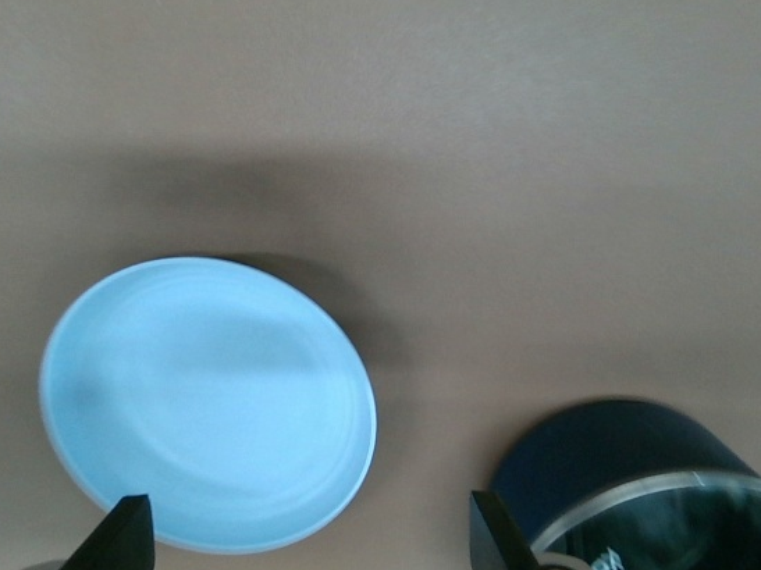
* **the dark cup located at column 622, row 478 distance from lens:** 25.7 centimetres
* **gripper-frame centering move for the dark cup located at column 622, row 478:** 14.4 centimetres to the right, then 3.4 centimetres down
